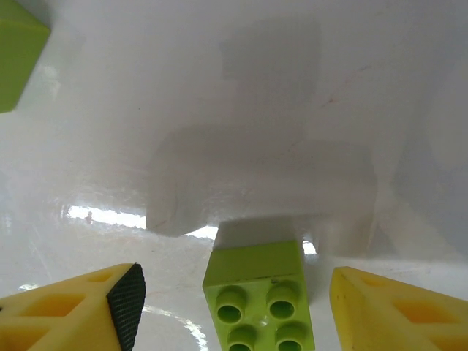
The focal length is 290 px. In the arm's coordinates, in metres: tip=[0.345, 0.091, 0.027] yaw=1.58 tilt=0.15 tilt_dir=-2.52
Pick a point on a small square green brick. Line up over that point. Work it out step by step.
Small square green brick: at (257, 296)
Going straight down, the gripper lands at: (236, 278)
Error right in the picture ≈ 0.007 m
Error up in the picture ≈ -0.001 m
Picture right, in the arm's axes = (cos(yaw), sin(yaw)) = (cos(1.58), sin(1.58)) = (-0.009, 1.000)
Picture up, in the arm's axes = (-sin(yaw), cos(yaw)) = (-1.000, -0.009)
Move = error right × picture right + error up × picture up = 0.007 × (-0.009, 1.000) + (-0.001) × (-1.000, -0.009) = (0.001, 0.007) m
Goal = tip + move = (0.345, 0.091) + (0.001, 0.007) = (0.346, 0.098) m
Distance to move = √(0.001² + 0.007²) = 0.007 m
Already lined up (within 0.02 m)? 0.007 < 0.02, so yes
